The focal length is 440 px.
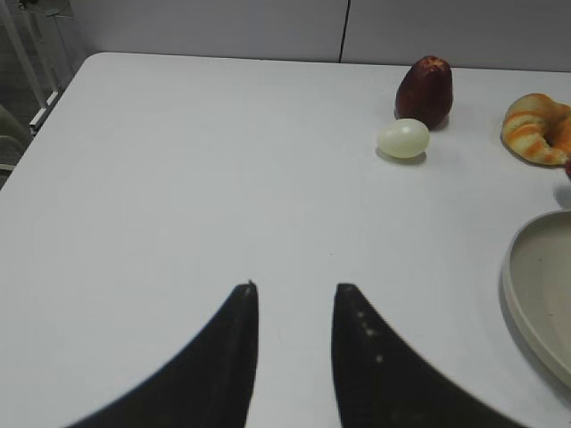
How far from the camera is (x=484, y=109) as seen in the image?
565mm

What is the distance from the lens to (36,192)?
17.24 inches

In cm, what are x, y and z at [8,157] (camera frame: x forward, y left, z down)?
(143.7, 89.9, -13.7)

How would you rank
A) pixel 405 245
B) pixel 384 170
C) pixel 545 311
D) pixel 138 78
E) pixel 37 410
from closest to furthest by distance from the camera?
pixel 37 410 < pixel 545 311 < pixel 405 245 < pixel 384 170 < pixel 138 78

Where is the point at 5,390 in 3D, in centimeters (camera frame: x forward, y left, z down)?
(31.3, 19.8, 13.5)

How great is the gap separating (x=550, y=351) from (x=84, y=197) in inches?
16.31

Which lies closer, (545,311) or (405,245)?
(545,311)

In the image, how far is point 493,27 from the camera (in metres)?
0.603

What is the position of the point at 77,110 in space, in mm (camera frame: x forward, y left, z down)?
(532, 251, -108)

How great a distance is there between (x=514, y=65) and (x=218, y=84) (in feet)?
1.411

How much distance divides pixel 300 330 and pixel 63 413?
174 mm

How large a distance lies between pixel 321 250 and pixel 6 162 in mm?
1424

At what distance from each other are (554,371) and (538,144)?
10.35 inches

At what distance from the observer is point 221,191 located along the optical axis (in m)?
0.444

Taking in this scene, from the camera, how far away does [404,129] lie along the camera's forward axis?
1.526 feet

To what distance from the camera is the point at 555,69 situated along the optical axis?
0.650 m

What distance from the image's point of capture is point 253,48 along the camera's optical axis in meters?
0.629

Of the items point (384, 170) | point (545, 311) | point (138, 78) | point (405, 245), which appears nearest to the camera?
point (545, 311)

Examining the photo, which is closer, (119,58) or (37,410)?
(37,410)

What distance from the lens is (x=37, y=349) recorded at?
1.089 feet

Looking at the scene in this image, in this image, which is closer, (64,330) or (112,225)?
(64,330)

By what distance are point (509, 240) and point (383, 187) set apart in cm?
12.6

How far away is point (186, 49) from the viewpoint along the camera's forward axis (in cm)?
63.2
